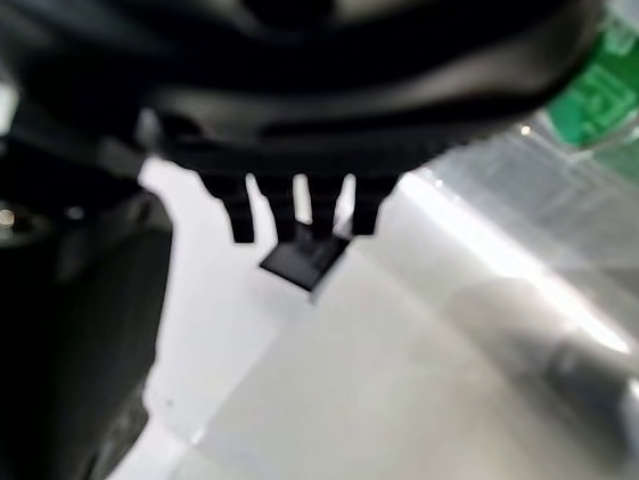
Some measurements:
### does the spot at (387,283) sit closer to the lens than the spot at (285,148) does
Nope.

### Tell me if the spot at (605,393) is farther away than the spot at (136,291).
Yep.

### More than 100 mm between the camera and the spot at (129,250)?
Nope.

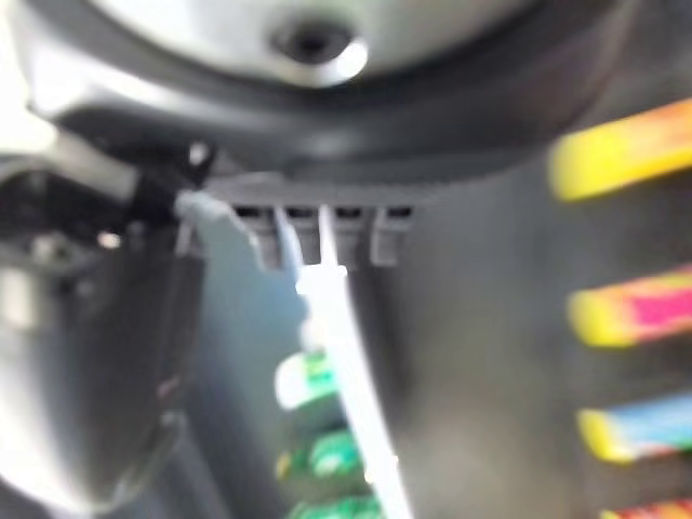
### Tell me if the spot at (89,315) is farther away than the spot at (396,230).
Nope.

### More than 50 mm between the camera and the spot at (65,375)?
Yep.

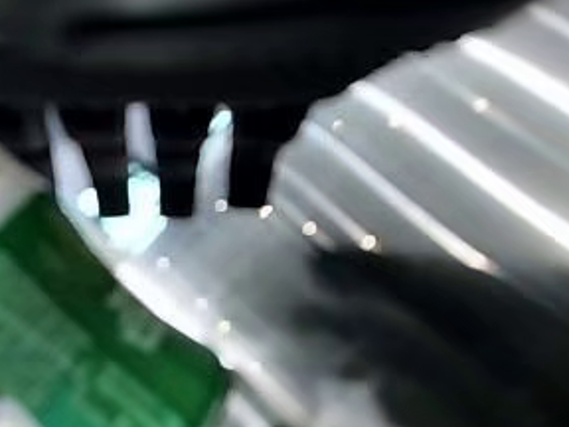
### Tell me if the spot at (550,277) is farther away than the spot at (26,212).
Nope.

### More than 30 mm between the camera and the spot at (164,87)?
Yep.

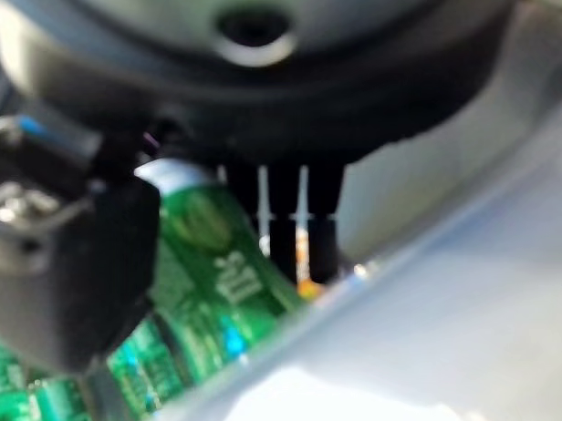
### Tell me if the spot at (419,289) is farther away than the spot at (126,44).
Yep.

### More than 90 mm between the camera and the spot at (207,369)?
Nope.

